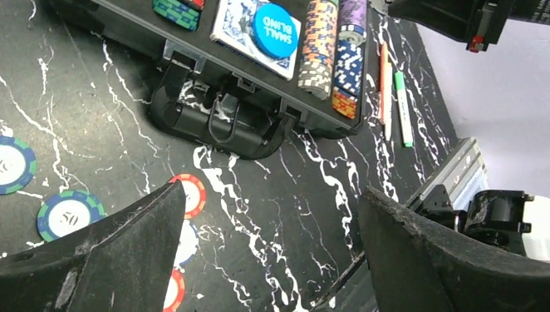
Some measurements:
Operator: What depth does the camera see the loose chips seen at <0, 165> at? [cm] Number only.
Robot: 23.8
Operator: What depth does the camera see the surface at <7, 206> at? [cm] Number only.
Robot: 24.0
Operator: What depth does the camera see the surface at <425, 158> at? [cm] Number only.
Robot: 61.5
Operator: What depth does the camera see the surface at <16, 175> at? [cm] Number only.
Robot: 24.3
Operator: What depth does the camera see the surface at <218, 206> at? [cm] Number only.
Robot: 34.4
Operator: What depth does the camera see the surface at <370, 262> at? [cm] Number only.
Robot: 13.1
